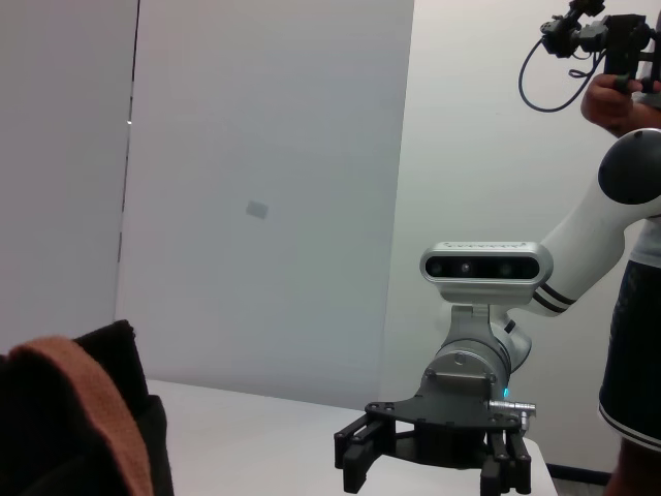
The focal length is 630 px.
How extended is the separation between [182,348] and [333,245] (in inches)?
9.68

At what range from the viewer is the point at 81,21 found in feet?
2.450

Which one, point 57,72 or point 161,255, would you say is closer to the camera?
point 57,72

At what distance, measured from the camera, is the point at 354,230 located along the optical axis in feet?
2.707

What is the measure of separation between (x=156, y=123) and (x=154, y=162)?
52mm

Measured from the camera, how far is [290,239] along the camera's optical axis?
0.831m

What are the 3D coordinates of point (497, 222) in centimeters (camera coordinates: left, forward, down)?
(-53.6, 194.7, -8.7)

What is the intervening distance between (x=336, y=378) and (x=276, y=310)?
0.120 meters

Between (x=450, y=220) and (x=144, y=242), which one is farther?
(x=450, y=220)

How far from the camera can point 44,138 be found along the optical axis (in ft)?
2.343

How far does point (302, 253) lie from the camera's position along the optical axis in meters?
0.830

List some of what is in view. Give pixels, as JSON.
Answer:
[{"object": "person", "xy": [632, 362]}, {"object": "bag", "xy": [135, 414]}]

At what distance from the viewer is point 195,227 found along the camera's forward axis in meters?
0.841

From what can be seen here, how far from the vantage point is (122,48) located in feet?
2.695

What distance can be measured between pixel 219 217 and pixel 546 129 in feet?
4.607

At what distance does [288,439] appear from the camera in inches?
26.14

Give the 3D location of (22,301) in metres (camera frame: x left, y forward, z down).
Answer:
(0.338, 0.713, 0.057)

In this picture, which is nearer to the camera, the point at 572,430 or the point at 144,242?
the point at 144,242
